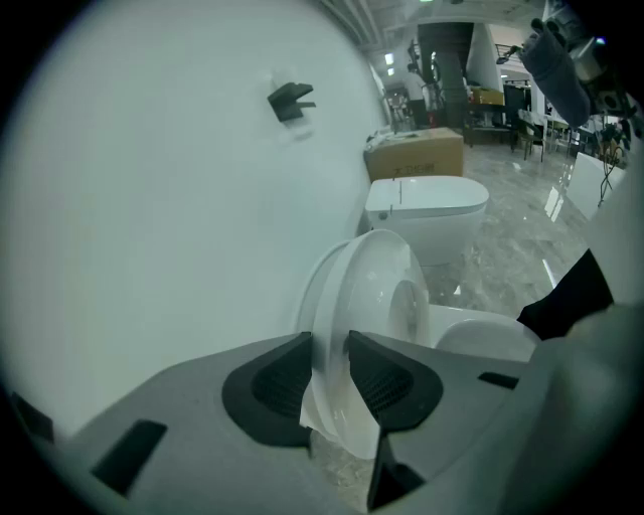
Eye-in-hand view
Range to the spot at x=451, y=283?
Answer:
0.791 m.
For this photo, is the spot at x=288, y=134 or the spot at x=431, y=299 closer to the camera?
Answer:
The spot at x=288, y=134.
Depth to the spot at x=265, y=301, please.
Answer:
0.402 m.
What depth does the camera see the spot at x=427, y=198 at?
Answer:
0.669 m.
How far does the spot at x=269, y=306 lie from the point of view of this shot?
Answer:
0.412 m.
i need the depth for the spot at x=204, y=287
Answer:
0.265 m.
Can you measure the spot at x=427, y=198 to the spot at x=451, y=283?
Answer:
0.546 m.
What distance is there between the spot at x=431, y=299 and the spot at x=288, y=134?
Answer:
1.080 m.
